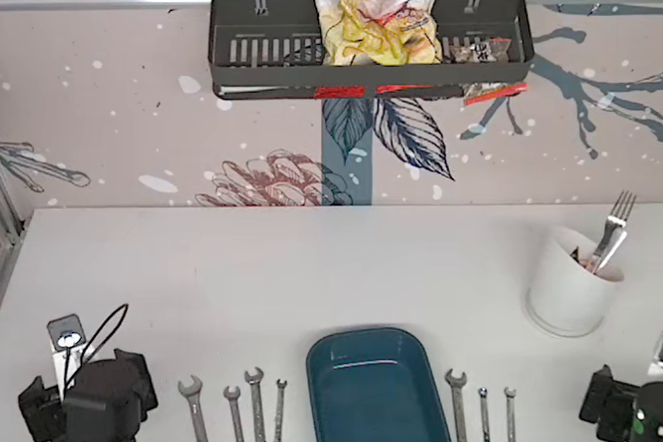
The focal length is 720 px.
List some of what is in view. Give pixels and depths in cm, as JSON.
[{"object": "medium silver wrench", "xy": [455, 380], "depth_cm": 103.3}, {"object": "teal plastic storage box", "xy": [377, 400], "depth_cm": 100.3}, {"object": "silver fork", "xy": [617, 221], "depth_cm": 105.4}, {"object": "white cutlery cup", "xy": [562, 301], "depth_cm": 104.2}]
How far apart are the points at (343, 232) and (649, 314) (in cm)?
50.3
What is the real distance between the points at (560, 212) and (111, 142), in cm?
76.5
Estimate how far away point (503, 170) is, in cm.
123.3
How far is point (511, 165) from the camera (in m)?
1.23
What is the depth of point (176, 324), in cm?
111.0
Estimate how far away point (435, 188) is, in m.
1.26
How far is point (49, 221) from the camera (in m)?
1.26
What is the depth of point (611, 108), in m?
1.15
